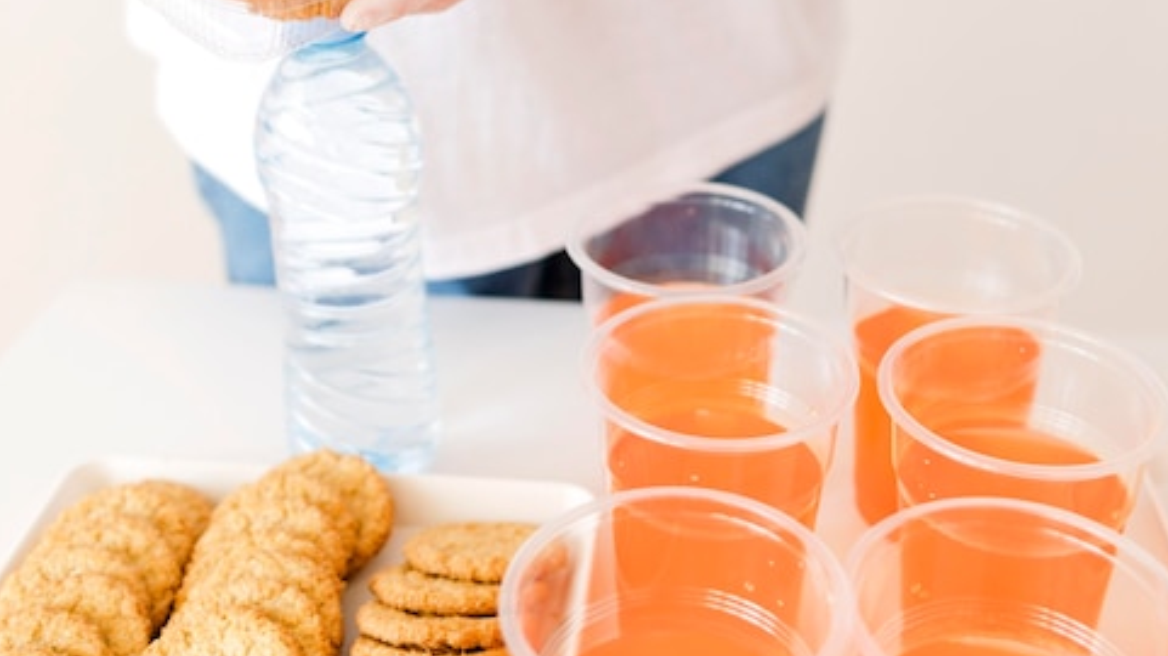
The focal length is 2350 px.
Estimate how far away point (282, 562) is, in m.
0.854
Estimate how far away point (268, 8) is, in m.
0.825
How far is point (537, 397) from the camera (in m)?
1.003
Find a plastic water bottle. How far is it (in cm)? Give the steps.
Location: (350, 253)
Edge pixels: (326, 44), (380, 467)
Apparent size = √((380 - 326)² + (467 - 44)²) = 426 px
Physical size ≈ 17.5 cm
Distance = focal length × physical size / apparent size = 2350 × 17.5 / 426 = 96.5 cm
